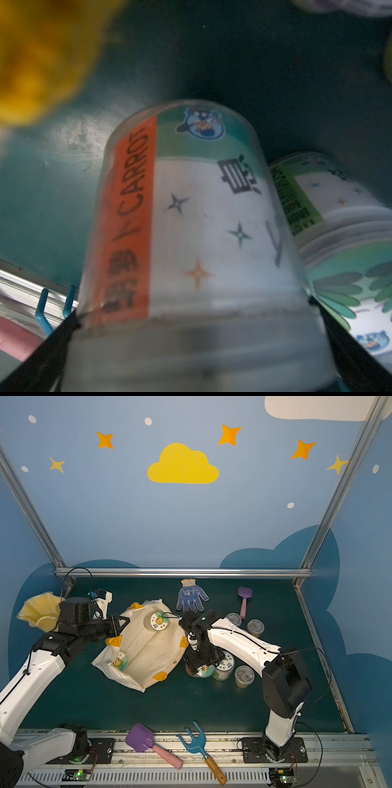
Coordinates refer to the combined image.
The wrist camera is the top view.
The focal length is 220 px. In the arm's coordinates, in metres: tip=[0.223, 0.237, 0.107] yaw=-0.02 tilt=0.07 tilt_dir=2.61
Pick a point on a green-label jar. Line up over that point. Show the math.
Green-label jar: at (375, 271)
Where the gripper would land: (199, 201)
Error right in the image ≈ 0.074 m
Error up in the image ≈ 0.017 m (measured parallel to the ground, though from here the point appears below the landing spot)
Image right, in the arm's axes = (cos(yaw), sin(yaw)) = (cos(-0.02), sin(-0.02)) = (1.000, -0.020)
Image up, in the arm's axes = (-sin(yaw), cos(yaw)) = (0.020, 1.000)
Move = error right · image right + error up · image up = 0.074 · (1.000, -0.020) + 0.017 · (0.020, 1.000) = (0.074, 0.016) m
Goal = tip + move = (0.223, 0.237) + (0.074, 0.016) = (0.297, 0.253) m
Length of the move = √(0.074² + 0.016²) = 0.076 m
Lined up to begin with (within 0.02 m)? 0.076 ≥ 0.02, so no
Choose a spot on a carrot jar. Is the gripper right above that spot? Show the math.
Carrot jar: at (178, 220)
Where the gripper would land: (199, 201)
Error right in the image ≈ -0.007 m
Error up in the image ≈ 0.051 m (measured parallel to the ground, though from here the point appears below the landing spot)
Image right, in the arm's axes = (cos(yaw), sin(yaw)) = (cos(-0.02), sin(-0.02)) = (1.000, -0.020)
Image up, in the arm's axes = (-sin(yaw), cos(yaw)) = (0.020, 1.000)
Move = error right · image right + error up · image up = -0.007 · (1.000, -0.020) + 0.051 · (0.020, 1.000) = (-0.006, 0.051) m
Goal = tip + move = (0.223, 0.237) + (-0.006, 0.051) = (0.217, 0.288) m
Length of the move = √((-0.006)² + 0.051²) = 0.051 m
Lined up (within 0.02 m)? 0.051 ≥ 0.02, so no
